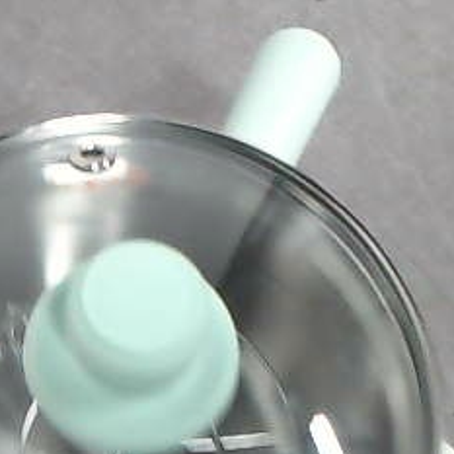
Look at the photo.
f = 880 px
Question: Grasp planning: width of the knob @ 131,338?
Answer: 4.7 centimetres

